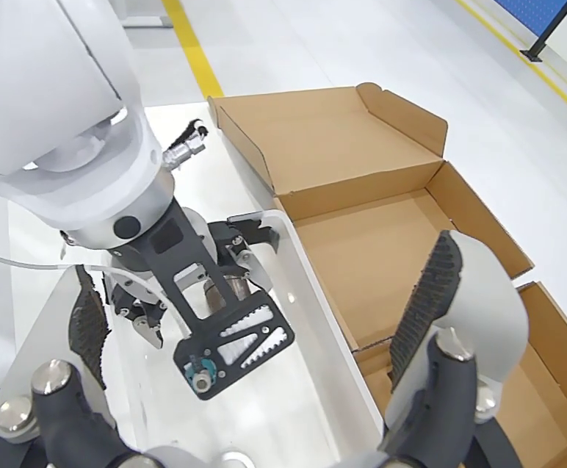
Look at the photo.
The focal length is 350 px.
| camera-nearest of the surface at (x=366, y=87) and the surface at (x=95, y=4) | The surface at (x=95, y=4). |
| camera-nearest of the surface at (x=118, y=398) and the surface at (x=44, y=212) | The surface at (x=44, y=212). |
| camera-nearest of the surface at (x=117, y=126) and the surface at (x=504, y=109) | The surface at (x=117, y=126). |
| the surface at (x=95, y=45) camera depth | 0.141 meters. |
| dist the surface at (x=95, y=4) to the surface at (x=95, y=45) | 0.017 meters. |
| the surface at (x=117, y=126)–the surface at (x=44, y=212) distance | 0.060 meters. |
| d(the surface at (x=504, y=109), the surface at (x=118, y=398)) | 2.484 meters. |
